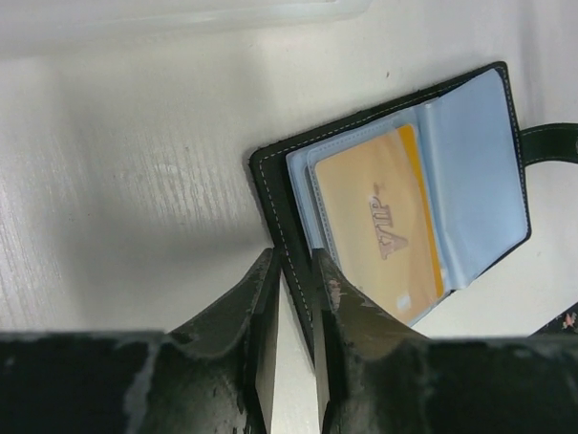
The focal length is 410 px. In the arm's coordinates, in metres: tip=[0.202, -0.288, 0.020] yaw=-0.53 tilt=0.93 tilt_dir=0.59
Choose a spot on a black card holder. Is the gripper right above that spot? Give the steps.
Black card holder: pixel (560, 141)
Going straight down, the gripper lands at: (277, 251)
Gap right in the picture ≈ 0.156 m
Gap up in the picture ≈ 0.046 m
Picture right, in the arm's axes = (cos(yaw), sin(yaw)) = (cos(-0.53), sin(-0.53)) = (0.863, -0.506)
Picture up, in the arm's axes = (-sin(yaw), cos(yaw)) = (0.506, 0.863)
Move = gap right × picture right + gap up × picture up = 0.156 × (0.863, -0.506) + 0.046 × (0.506, 0.863) = (0.158, -0.039) m
Goal = tip + move = (0.202, -0.288) + (0.158, -0.039) = (0.360, -0.327) m
Distance to move = √(0.158² + (-0.039)²) = 0.163 m
Lined up (within 0.02 m)? 0.163 ≥ 0.02, so no
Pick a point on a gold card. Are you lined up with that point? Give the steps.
Gold card: pixel (369, 176)
Going straight down, the gripper lands at: (277, 251)
Gap right in the picture ≈ 0.037 m
Gap up in the picture ≈ 0.028 m
Picture right, in the arm's axes = (cos(yaw), sin(yaw)) = (cos(-0.53), sin(-0.53)) = (0.863, -0.506)
Picture up, in the arm's axes = (-sin(yaw), cos(yaw)) = (0.506, 0.863)
Move = gap right × picture right + gap up × picture up = 0.037 × (0.863, -0.506) + 0.028 × (0.506, 0.863) = (0.046, 0.005) m
Goal = tip + move = (0.202, -0.288) + (0.046, 0.005) = (0.248, -0.283) m
Distance to move = √(0.046² + 0.005²) = 0.046 m
Lined up (within 0.02 m)? 0.046 ≥ 0.02, so no
